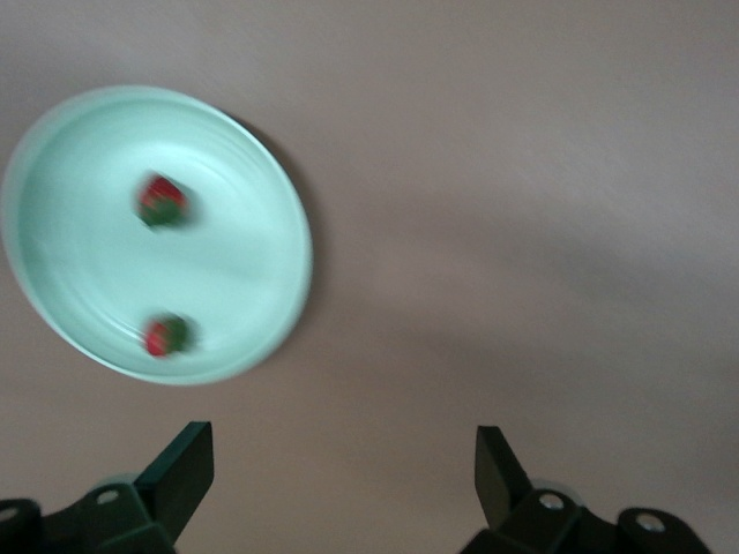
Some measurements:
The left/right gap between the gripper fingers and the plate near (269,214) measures 6 cm to the left.
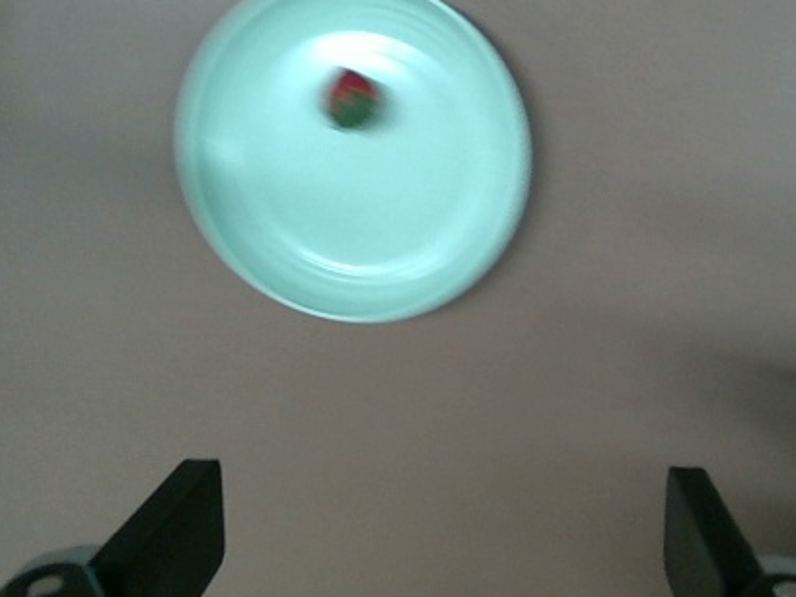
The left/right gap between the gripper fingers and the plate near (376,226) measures 6 cm to the left.
